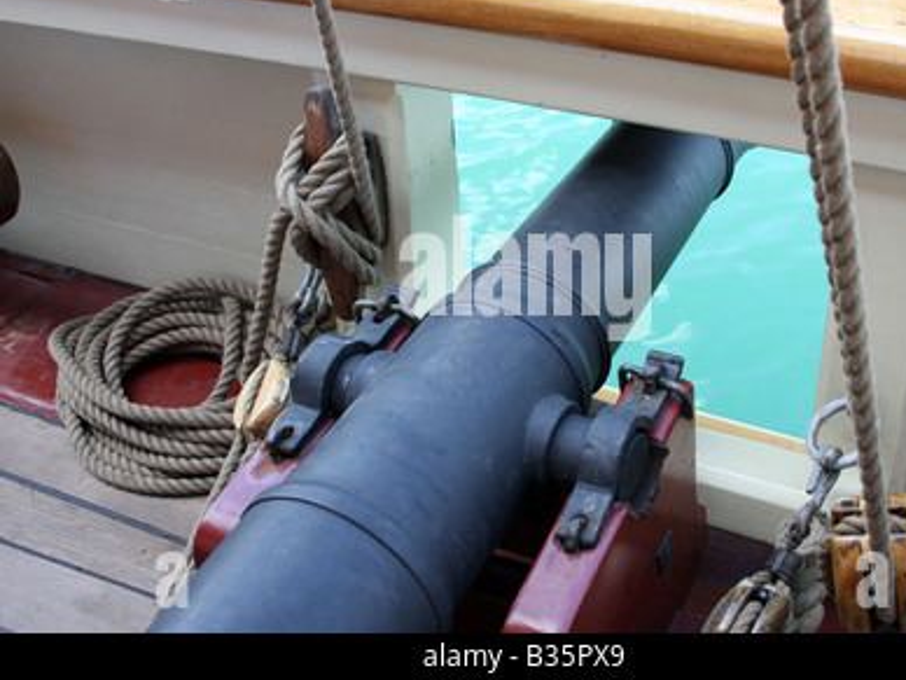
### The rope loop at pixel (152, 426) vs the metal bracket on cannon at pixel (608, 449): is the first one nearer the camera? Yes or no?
no

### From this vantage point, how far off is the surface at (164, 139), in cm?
Close to 297.1 cm.

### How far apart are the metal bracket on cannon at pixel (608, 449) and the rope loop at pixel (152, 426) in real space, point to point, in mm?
It comes to 1029 mm.

